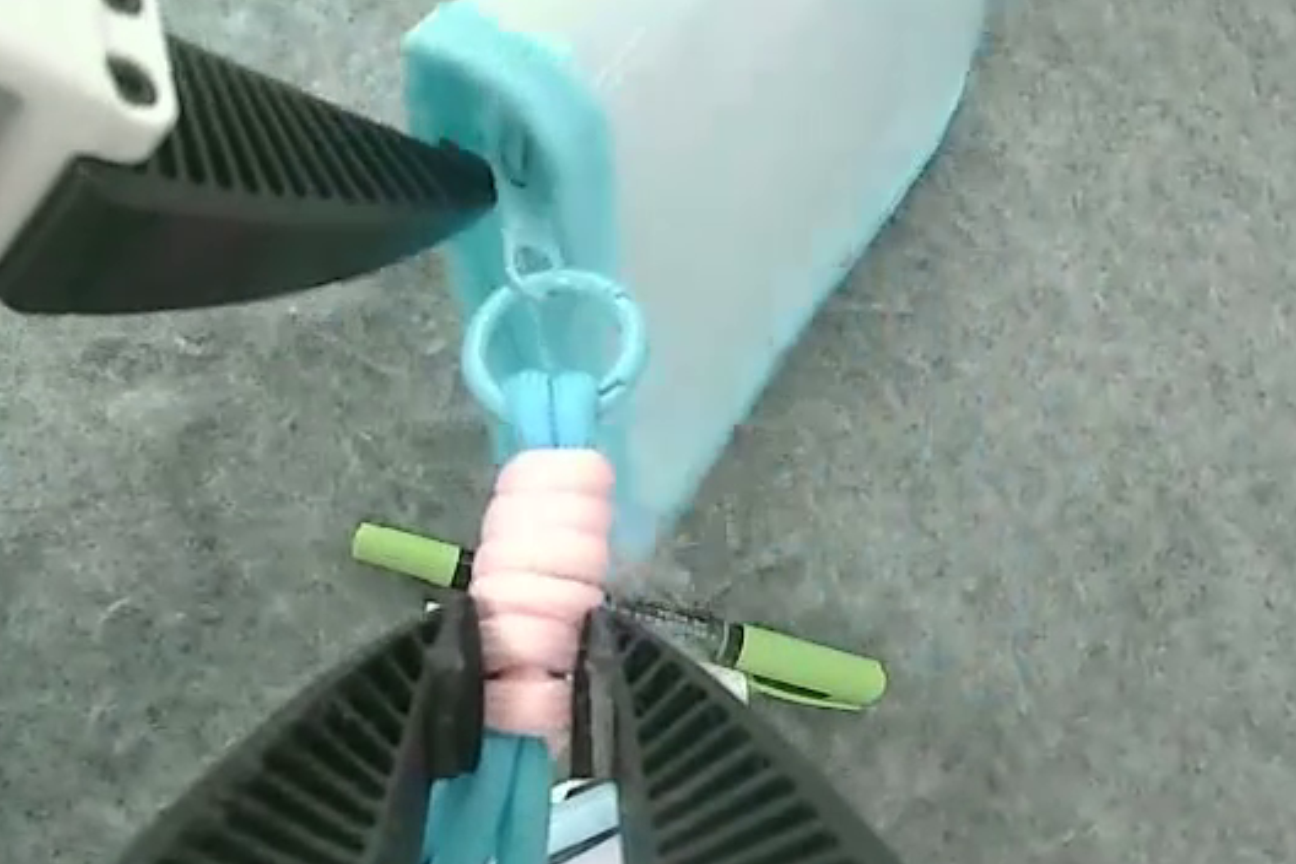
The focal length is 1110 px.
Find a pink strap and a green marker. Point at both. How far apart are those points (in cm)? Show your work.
Pink strap: pixel (541, 551), depth: about 13.8 cm
Green marker: pixel (776, 661), depth: about 28.6 cm
Difference across the image: about 7.1 cm
Depth difference = 28.6 - 13.8 = 14.8 cm
Total distance = sqrt(difference across the image^2 + depth difference^2) = sqrt(7.1^2 + 14.8^2) = 16.4 cm
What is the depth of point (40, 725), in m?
0.262
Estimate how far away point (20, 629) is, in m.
0.265
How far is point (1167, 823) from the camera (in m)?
0.307
